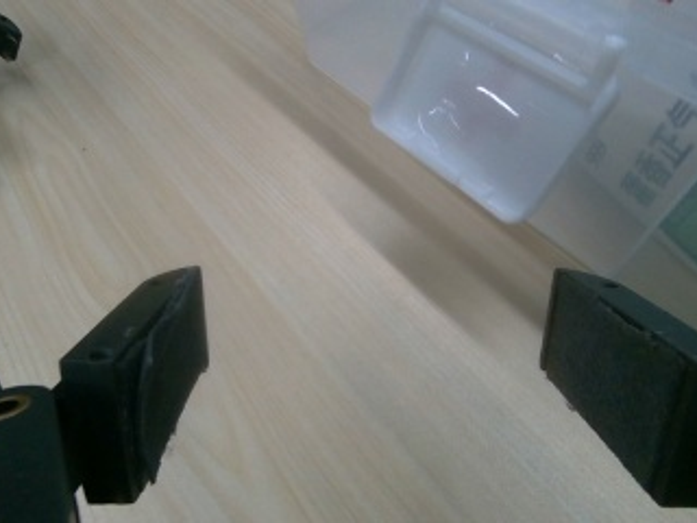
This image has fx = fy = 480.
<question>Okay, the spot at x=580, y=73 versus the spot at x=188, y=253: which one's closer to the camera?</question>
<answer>spot at x=580, y=73</answer>
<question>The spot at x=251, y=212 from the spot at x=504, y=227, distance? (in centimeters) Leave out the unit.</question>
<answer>11.7</answer>
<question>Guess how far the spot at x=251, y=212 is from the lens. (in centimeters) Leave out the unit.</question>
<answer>22.7</answer>
